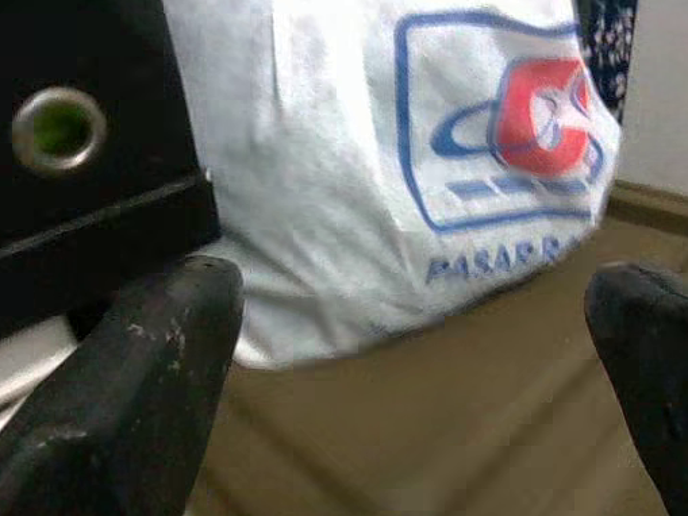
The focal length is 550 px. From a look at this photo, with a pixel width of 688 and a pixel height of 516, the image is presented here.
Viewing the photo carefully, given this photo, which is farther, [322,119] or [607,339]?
[322,119]

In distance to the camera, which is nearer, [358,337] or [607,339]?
[607,339]

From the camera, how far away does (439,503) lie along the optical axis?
7.83 inches

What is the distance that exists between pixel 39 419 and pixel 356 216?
187 millimetres

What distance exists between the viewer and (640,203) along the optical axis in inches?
15.09

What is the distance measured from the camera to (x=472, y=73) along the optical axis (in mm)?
251

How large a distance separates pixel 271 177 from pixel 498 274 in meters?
0.13

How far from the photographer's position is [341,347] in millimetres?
258

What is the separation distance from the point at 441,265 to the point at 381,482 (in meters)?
0.10

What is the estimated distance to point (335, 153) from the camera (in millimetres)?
234

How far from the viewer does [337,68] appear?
0.774 ft

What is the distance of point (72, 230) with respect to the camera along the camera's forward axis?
187 millimetres

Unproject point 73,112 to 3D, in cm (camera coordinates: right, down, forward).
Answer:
(-8.1, -4.4, 17.0)

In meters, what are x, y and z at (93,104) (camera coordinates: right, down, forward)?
(-0.076, -0.047, 0.173)

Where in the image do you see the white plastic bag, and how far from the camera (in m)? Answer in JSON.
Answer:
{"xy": [394, 130], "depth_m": 0.248}

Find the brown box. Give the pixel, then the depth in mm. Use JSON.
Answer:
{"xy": [487, 427], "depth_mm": 230}

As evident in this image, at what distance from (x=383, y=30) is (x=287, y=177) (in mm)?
80

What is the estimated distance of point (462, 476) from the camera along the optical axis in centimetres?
20.9

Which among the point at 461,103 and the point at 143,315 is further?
the point at 461,103
